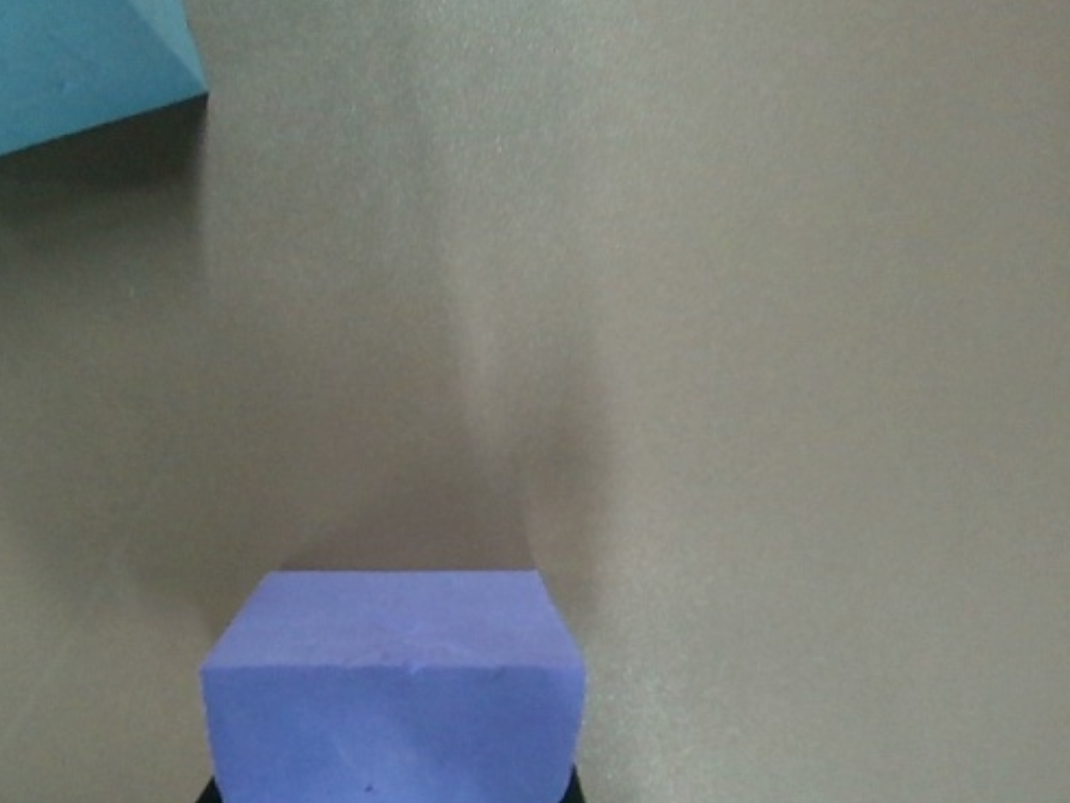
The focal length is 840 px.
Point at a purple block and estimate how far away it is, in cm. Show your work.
Position in the image: (396, 710)
Edges: (221, 792), (562, 789)
Size in pixels = √((562 − 221)² + (792 − 789)²) = 341 px
Real size ≈ 5.3 cm
Distance = focal length × real size ÷ size in pixels = 840 × 5.3 ÷ 341 = 13.1 cm
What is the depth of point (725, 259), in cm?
17.7
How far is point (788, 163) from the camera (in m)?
0.17
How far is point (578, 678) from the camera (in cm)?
12.8
